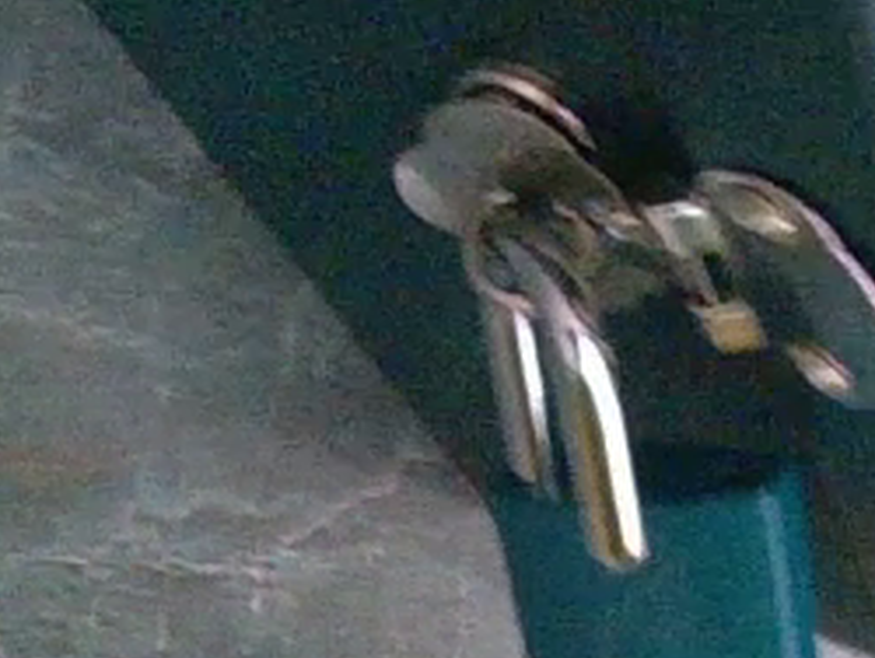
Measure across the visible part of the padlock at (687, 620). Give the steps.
Actual span ≈ 2.5 cm
Edge pixels: (518, 629), (815, 614)
Apparent span = √((815 − 518)² + (629 − 614)²) = 297 px
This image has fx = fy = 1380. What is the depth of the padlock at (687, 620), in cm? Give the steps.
Depth = focal length × actual span ÷ apparent span = 1380 × 2.5 ÷ 297 = 11.6 cm
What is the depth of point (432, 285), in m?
0.125
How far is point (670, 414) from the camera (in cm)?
11.8
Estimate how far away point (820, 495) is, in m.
0.117
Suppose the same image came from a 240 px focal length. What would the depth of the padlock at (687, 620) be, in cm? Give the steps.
Depth = focal length × actual span ÷ apparent span = 240 × 2.5 ÷ 297 = 2.0 cm
